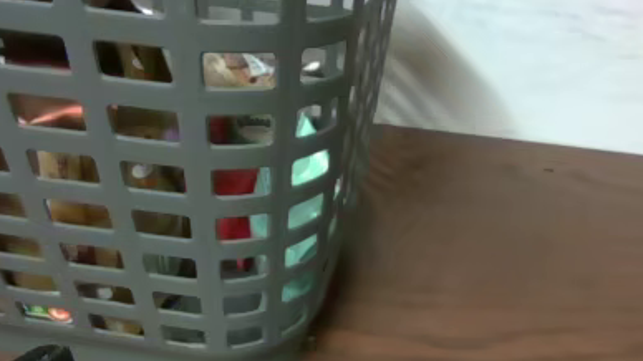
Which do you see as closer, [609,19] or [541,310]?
[541,310]

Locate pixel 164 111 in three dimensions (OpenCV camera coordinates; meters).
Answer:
(-0.053, -0.023, 0.194)

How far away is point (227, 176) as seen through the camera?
0.743 feet

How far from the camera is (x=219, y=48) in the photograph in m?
0.179

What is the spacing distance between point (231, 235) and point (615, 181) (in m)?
0.451

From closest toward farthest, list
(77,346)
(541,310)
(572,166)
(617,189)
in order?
(77,346), (541,310), (617,189), (572,166)

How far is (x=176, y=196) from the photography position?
0.711ft

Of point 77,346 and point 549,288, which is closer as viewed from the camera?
point 77,346

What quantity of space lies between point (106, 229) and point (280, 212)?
73 mm

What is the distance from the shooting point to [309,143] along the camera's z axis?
0.701ft

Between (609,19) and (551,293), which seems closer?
(551,293)

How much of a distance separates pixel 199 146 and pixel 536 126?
1.630ft

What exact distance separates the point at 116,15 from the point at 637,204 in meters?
0.487

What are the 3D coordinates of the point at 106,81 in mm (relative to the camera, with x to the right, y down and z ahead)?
(-71, -33, 192)

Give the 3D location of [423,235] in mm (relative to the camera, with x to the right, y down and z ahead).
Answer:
(85, 46, 436)

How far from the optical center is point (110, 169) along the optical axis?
213 mm

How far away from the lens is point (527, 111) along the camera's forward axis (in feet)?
1.948

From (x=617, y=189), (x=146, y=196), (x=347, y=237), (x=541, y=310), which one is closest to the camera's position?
(x=146, y=196)

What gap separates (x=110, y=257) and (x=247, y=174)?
0.252 feet

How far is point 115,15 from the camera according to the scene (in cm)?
17.7

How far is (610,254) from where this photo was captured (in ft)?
1.363

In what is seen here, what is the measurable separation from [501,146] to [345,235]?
0.837 feet

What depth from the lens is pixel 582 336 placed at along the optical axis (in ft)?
1.100
